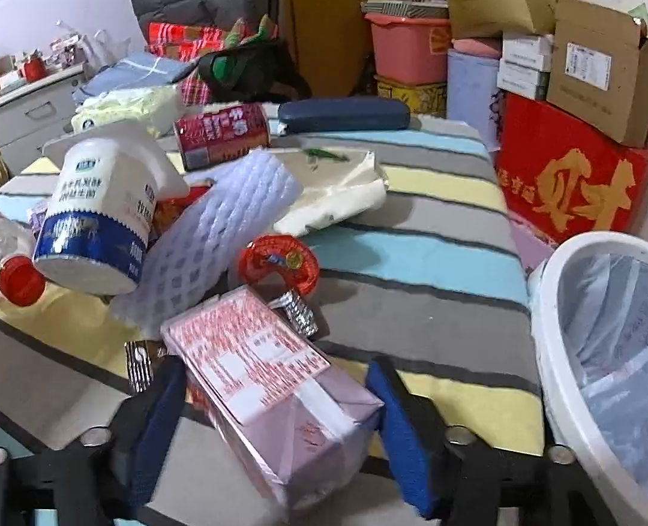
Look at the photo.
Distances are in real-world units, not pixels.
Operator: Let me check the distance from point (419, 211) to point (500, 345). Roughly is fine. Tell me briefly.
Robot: That's roughly 12 centimetres.
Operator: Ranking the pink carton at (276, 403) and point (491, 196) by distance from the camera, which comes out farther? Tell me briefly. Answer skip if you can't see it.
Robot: Point (491, 196), it's more distant.
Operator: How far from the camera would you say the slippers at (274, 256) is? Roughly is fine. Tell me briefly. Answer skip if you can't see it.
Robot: skip
